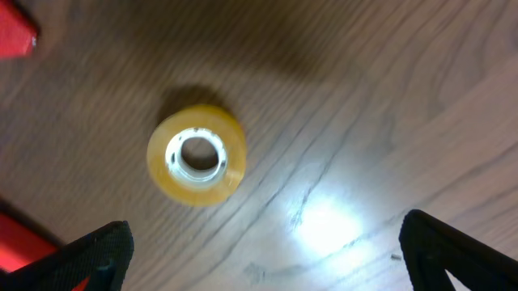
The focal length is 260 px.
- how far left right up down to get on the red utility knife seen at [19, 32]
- left 12.2 centimetres, up 6.8 centimetres
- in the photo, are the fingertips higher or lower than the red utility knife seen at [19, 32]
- lower
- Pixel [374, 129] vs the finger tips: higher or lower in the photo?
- higher
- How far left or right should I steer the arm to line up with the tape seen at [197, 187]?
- left 3.4 centimetres
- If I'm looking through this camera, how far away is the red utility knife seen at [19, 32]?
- 13.4 centimetres
